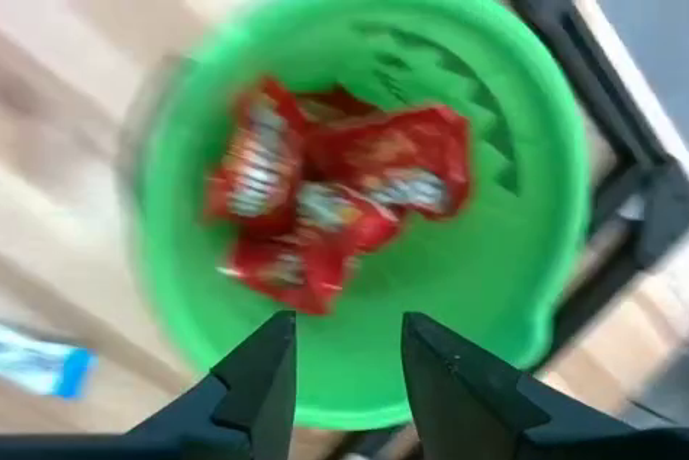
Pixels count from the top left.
| approx. length of the red packet @ <256, 176> | 3 inches |
| the red packet @ <256, 176> distance to camera | 8 inches |
| the green bucket distance from viewpoint | 9 inches |
